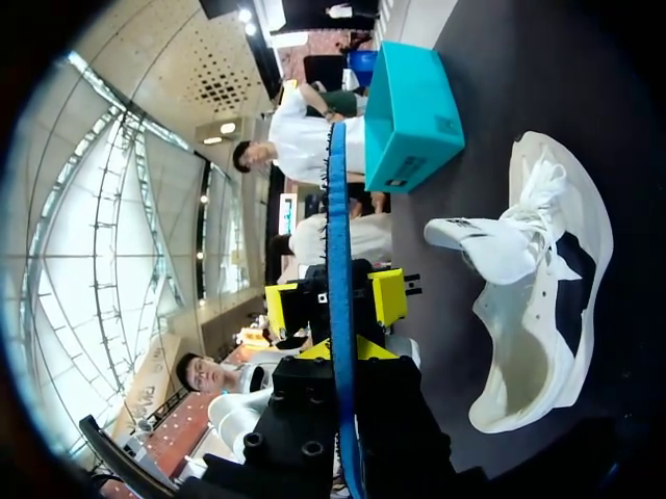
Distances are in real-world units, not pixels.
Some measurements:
**Question:** Any idea how far the spot at [449, 291] is from the spot at [244, 222]?
**Answer:** Roughly 692 cm

**Question:** Any idea how far the spot at [236, 213] is from the spot at [236, 338]?
**Answer:** Roughly 375 cm

**Question:** Any idea how far the spot at [248, 319] is from the spot at [354, 256]?
**Answer:** Roughly 625 cm

